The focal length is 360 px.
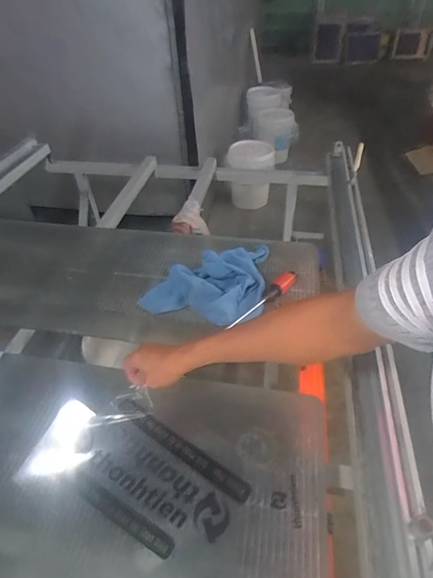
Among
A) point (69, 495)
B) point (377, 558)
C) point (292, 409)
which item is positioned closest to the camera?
point (377, 558)

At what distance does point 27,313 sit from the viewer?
82.7 cm

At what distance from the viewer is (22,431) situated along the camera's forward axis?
2.083ft

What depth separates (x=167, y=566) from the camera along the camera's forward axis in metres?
0.490

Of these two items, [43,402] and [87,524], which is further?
[43,402]

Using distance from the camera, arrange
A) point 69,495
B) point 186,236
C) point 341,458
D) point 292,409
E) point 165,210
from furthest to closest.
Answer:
point 165,210 → point 341,458 → point 186,236 → point 292,409 → point 69,495

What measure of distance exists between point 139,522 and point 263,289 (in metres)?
0.509

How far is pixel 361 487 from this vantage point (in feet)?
1.820

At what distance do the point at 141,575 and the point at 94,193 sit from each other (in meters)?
1.539

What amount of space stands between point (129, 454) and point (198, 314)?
0.322m

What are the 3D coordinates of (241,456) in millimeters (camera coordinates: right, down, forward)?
(40, 273, 593)

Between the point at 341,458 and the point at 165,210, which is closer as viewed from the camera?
the point at 341,458

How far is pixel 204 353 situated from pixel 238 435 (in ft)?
0.590

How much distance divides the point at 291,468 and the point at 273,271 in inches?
18.17

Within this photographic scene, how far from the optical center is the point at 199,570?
1.597ft

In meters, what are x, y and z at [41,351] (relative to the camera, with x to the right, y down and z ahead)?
(-0.578, 0.208, 1.200)

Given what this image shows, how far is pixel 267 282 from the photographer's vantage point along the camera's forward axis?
0.857 meters

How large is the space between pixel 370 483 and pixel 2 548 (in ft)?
1.794

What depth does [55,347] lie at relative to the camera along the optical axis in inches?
49.08

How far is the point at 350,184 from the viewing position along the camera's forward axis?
45.12 inches

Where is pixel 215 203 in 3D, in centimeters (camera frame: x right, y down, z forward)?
(-0.6, -53.7, 228.3)

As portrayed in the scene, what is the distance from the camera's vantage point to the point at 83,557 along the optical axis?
0.499m

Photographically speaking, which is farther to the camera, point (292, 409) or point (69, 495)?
point (292, 409)
